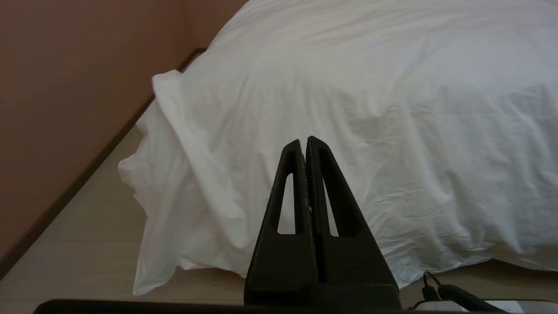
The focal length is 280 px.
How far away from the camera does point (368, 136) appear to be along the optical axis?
0.50m

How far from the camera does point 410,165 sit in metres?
0.50

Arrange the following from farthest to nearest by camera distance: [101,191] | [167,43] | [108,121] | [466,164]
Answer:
[167,43] → [108,121] → [101,191] → [466,164]

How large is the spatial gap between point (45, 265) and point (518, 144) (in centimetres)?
127.2

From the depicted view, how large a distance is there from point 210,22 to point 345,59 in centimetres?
241.8

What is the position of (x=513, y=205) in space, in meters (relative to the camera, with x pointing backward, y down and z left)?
(-0.532, 0.085, -0.442)

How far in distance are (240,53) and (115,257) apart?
756 mm

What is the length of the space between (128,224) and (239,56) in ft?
2.51

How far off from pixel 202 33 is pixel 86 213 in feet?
6.85

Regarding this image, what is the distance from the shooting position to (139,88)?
1.68m

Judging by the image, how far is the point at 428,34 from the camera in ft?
1.93

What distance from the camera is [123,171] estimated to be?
0.64 meters

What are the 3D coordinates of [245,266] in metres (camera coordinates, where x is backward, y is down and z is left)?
(-0.595, 0.221, 0.072)

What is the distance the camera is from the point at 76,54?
46.81 inches

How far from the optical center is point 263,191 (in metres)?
0.53

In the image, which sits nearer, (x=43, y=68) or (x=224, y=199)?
(x=224, y=199)

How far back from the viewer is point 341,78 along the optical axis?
20.03 inches

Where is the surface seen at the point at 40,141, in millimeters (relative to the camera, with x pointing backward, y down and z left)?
(-1009, -67, 854)

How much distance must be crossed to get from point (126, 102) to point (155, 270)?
1214mm

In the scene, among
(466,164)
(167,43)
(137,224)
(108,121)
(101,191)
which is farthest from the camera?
(167,43)

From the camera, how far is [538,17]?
67.0 cm

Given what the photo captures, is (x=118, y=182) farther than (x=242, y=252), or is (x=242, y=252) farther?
(x=118, y=182)

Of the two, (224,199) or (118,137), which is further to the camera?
(118,137)
